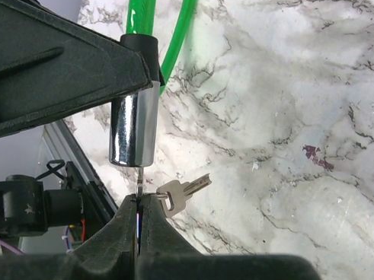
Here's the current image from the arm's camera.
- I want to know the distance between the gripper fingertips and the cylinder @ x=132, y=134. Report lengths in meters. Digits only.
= 0.036
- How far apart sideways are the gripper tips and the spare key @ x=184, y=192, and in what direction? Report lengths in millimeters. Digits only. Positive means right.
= 21
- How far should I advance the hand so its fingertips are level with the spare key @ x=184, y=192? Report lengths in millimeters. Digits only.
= 10
